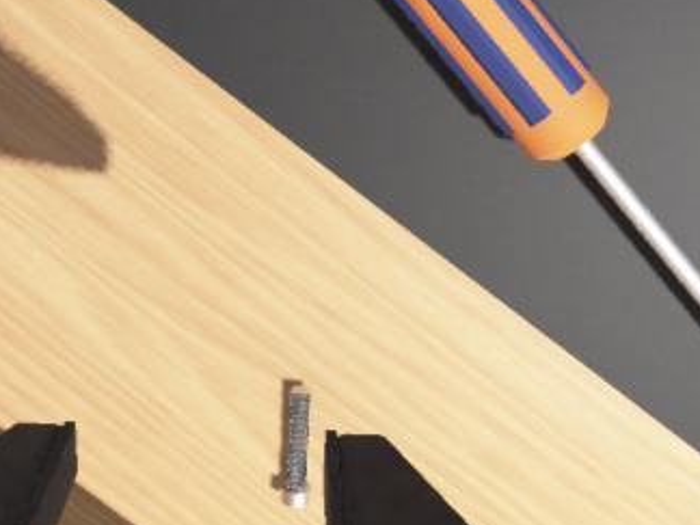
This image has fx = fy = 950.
TCP delta to the screwdriver ... right 5 cm, then up 5 cm, then forward 8 cm
end effector tip to the bolt distance ... 11 cm
